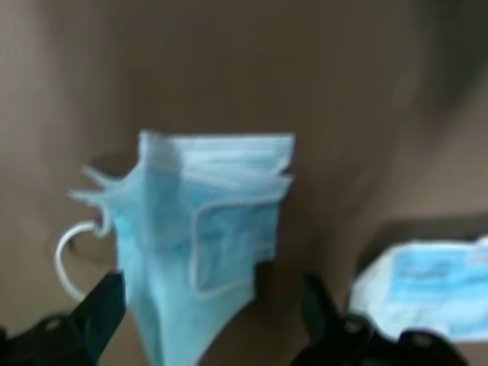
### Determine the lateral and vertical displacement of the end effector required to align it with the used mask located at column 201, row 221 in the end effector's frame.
Left 0.3 in, up 0.9 in

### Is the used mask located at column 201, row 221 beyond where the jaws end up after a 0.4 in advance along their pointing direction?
Yes

